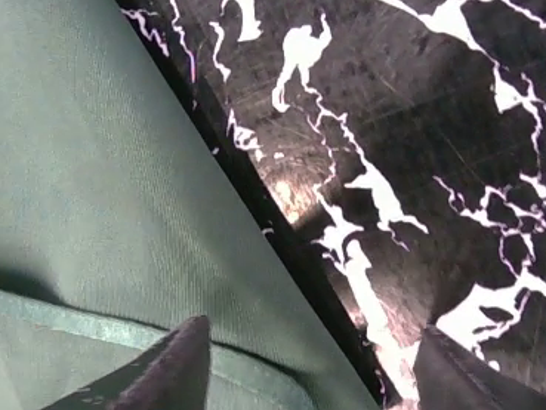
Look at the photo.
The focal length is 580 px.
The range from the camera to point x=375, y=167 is 14cm.
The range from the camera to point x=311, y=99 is 14cm.
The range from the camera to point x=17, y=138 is 18cm.
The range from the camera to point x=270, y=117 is 15cm.
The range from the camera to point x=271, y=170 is 15cm.
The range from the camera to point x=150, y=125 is 16cm.
